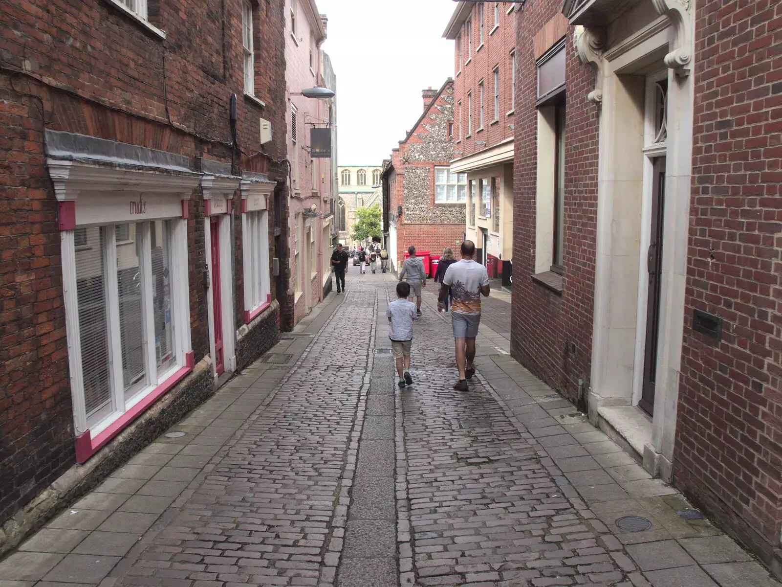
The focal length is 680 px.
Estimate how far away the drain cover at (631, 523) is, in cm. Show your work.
Edges: (615, 523), (651, 523)
Physical size ≈ 24.0 cm
Size in the image = 651 - 615 = 36 px
Depth = focal length * physical size / size in the image = 680 * 24.0 / 36 = 453.3 cm
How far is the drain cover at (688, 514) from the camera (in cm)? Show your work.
Edges: (677, 514), (702, 514)
Physical size ≈ 17.2 cm
Size in the image = 702 - 677 = 25 px
Depth = focal length * physical size / size in the image = 680 * 17.2 / 25 = 467.8 cm
